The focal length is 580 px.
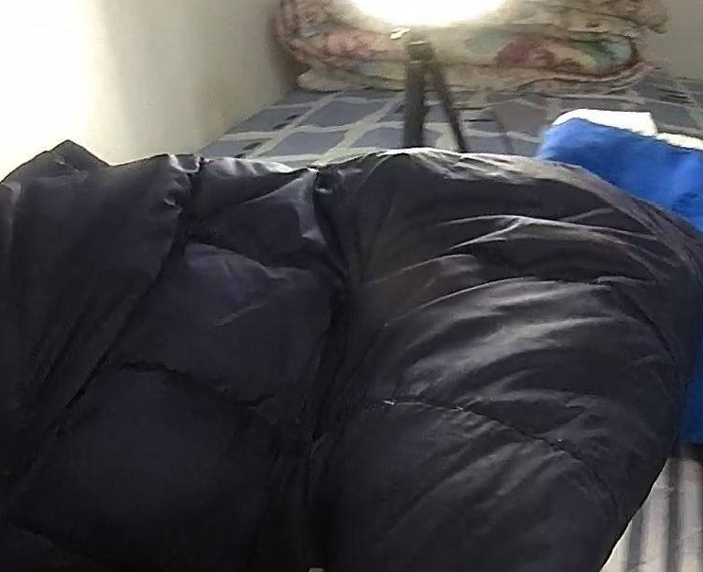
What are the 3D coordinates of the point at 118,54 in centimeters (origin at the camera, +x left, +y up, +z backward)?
(37.6, 40.2, -87.3)

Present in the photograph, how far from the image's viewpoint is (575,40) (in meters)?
1.03

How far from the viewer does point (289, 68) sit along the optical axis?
4.469 ft

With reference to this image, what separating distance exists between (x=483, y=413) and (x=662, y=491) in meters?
0.26

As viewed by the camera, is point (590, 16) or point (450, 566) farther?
point (590, 16)

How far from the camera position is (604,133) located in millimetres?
396

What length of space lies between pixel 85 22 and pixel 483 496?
3.101 feet

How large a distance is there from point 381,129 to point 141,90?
414mm

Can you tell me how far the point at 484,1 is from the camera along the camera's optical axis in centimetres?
64.3

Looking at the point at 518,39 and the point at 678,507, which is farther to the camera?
the point at 518,39

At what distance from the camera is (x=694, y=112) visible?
1.01 metres

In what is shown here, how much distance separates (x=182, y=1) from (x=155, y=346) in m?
1.03

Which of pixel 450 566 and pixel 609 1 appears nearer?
pixel 450 566

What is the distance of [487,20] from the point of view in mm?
1068

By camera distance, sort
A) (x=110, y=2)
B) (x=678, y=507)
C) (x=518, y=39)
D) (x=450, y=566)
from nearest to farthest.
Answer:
(x=450, y=566) → (x=678, y=507) → (x=110, y=2) → (x=518, y=39)

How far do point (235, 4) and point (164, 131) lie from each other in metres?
0.36

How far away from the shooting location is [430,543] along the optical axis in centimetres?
8.7

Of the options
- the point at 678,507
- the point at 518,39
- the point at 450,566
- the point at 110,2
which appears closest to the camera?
the point at 450,566

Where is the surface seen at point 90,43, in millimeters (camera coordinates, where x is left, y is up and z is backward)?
(401, 404, -811)

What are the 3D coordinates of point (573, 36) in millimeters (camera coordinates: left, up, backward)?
(-417, 511, -1027)

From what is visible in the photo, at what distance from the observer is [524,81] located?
43.41 inches

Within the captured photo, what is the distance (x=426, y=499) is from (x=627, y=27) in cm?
116.6

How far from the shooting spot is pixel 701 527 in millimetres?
264
